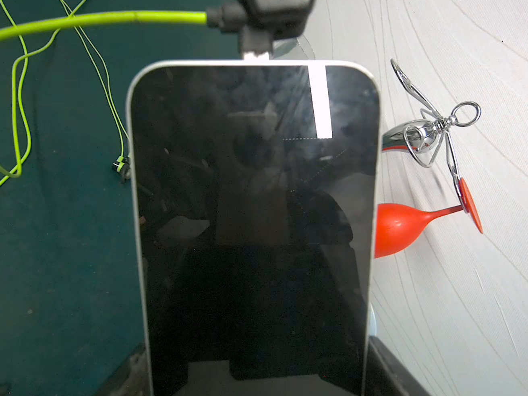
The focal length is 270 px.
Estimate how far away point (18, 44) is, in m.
0.310
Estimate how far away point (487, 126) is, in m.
0.514
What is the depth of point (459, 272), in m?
0.513
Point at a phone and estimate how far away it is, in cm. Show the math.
Position in the image: (257, 145)
Edges: (139, 255), (371, 253)
Apparent size = √((371 − 139)² + (255 − 253)²) = 232 px
True size ≈ 7.0 cm
Depth = focal length × true size / apparent size = 270 × 7.0 / 232 = 8.1 cm
